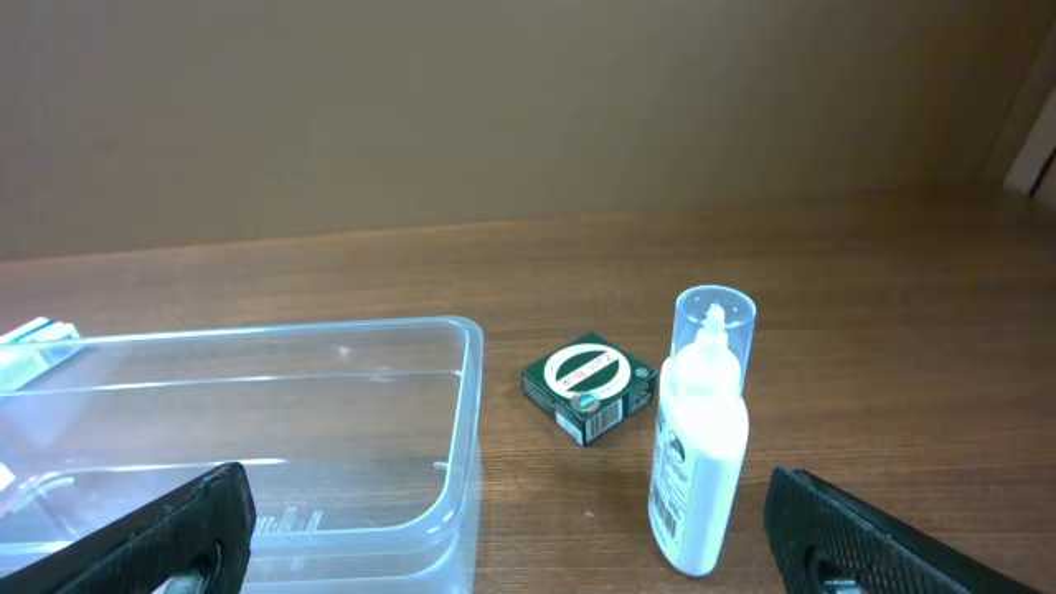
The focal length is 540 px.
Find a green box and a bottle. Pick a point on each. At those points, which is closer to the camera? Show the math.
Green box: pixel (588, 381), depth ≈ 34.1 cm
Bottle: pixel (702, 414), depth ≈ 21.3 cm
Depths: 21.3 < 34.1
Closer to the camera: bottle
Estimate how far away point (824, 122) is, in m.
0.564
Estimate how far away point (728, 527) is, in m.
0.276
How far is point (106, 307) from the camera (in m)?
0.526
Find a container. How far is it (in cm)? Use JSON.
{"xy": [332, 403], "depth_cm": 38.2}
